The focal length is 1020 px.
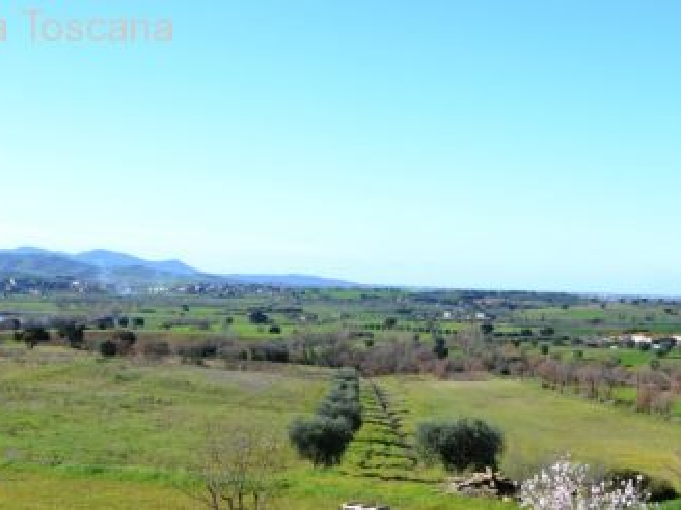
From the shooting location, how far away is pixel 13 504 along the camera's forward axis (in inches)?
1390

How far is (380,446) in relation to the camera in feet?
225

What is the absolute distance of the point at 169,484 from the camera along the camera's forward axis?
42.7 metres

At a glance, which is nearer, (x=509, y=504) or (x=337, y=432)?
(x=509, y=504)

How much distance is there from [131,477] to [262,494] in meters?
7.43

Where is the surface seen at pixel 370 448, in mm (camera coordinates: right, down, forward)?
(2001, 12707, 66867)

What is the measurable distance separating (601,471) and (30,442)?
30482 mm

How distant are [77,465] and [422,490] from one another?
15405 millimetres

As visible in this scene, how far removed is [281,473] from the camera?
48.6 metres

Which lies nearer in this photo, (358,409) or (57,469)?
(57,469)

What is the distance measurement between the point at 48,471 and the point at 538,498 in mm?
33159

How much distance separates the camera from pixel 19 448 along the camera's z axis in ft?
170

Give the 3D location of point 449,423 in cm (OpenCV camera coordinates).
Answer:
(612, 949, 5689)

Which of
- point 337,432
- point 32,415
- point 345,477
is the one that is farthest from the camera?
point 32,415

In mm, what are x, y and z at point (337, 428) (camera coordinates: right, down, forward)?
(-143, 9881, 58408)

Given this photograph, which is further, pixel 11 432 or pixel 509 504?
pixel 11 432

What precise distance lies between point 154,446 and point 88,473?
12.9 metres

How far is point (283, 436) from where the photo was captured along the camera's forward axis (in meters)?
66.8

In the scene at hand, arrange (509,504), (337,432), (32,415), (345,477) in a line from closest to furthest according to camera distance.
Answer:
(509,504) → (345,477) → (337,432) → (32,415)

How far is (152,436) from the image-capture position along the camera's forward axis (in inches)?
2480

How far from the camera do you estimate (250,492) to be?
116ft

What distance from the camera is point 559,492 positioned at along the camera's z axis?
52.2 ft

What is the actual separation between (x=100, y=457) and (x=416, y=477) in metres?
15.7
